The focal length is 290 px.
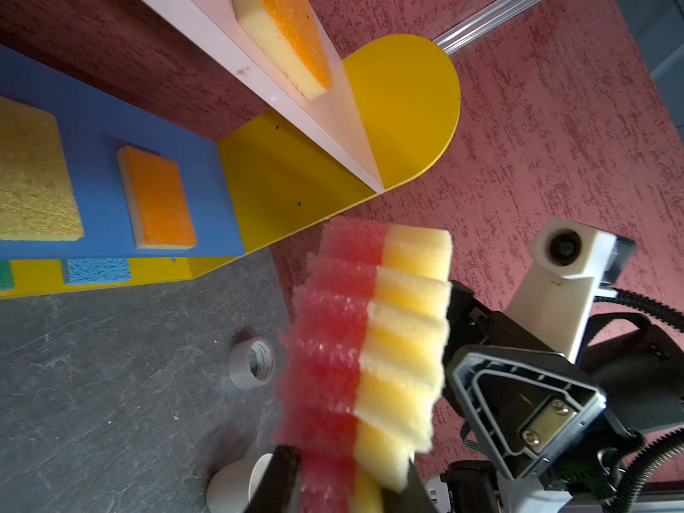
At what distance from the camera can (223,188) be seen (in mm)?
506

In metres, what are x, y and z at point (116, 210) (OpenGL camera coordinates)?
(-0.255, 0.048, -0.324)

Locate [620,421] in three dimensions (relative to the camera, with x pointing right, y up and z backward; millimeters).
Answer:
(192, -106, -202)

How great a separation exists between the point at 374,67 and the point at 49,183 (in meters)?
0.40

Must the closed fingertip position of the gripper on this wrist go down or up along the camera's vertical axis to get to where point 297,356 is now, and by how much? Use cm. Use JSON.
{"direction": "up", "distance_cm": 2.7}

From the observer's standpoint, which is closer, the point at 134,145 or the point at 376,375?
the point at 376,375

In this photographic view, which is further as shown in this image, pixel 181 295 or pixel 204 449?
pixel 181 295

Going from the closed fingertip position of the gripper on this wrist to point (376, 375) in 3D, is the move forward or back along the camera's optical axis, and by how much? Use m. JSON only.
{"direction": "back", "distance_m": 0.027}

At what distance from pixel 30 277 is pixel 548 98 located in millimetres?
957

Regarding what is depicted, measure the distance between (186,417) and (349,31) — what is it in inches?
28.76

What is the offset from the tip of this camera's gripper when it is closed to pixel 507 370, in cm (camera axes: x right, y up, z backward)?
(8.2, -0.1, -4.6)

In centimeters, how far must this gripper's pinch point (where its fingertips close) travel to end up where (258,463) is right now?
44.2

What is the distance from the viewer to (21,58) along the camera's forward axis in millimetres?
283

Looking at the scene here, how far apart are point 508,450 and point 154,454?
47.0 cm

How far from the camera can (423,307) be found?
7.1 centimetres

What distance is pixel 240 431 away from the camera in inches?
21.69

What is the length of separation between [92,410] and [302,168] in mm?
417

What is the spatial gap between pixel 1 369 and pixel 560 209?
0.94m

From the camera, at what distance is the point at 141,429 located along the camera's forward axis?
0.41m

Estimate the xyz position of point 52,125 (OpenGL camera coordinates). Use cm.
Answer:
(-28.1, 11.9, -27.6)

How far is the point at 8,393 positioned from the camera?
0.30m

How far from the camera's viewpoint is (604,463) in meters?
0.23

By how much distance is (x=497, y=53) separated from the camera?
0.68 metres

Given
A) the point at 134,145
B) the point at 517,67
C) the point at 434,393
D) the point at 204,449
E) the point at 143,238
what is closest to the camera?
the point at 434,393

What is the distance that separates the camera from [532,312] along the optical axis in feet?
0.65

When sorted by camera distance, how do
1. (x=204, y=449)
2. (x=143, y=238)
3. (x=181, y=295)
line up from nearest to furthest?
(x=143, y=238), (x=204, y=449), (x=181, y=295)

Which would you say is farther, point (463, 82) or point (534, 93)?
point (463, 82)
